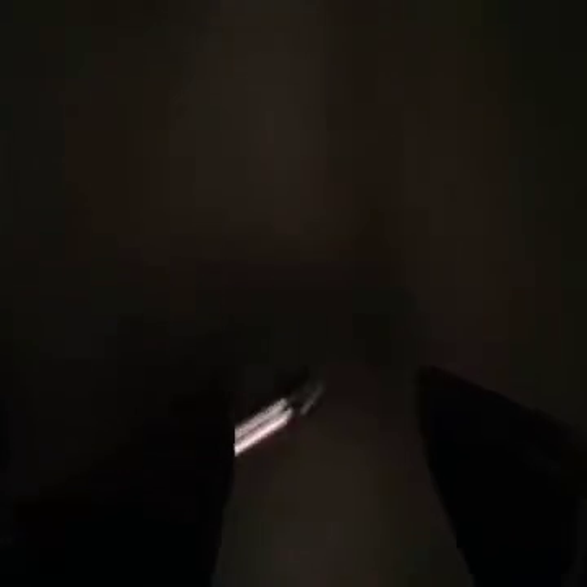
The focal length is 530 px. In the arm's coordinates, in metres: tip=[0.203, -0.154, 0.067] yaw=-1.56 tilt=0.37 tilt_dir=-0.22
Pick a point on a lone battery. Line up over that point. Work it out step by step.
Lone battery: pixel (274, 419)
Spot straight below the gripper: (290, 355)
Offset right in the image ≈ -0.005 m
Offset up in the image ≈ -0.021 m
Image right, in the arm's axes = (cos(yaw), sin(yaw)) = (cos(-1.56), sin(-1.56)) = (0.011, -1.000)
Image up, in the arm's axes = (-sin(yaw), cos(yaw)) = (1.000, 0.011)
Move = offset right · image right + offset up · image up = -0.005 · (0.011, -1.000) + (-0.021) · (1.000, 0.011) = (-0.021, 0.005) m
New position = tip + move = (0.203, -0.154) + (-0.021, 0.005) = (0.182, -0.149) m
Distance to move = √((-0.021)² + 0.005²) = 0.022 m
Lined up before moving (within 0.02 m)? 0.022 ≥ 0.02, so no
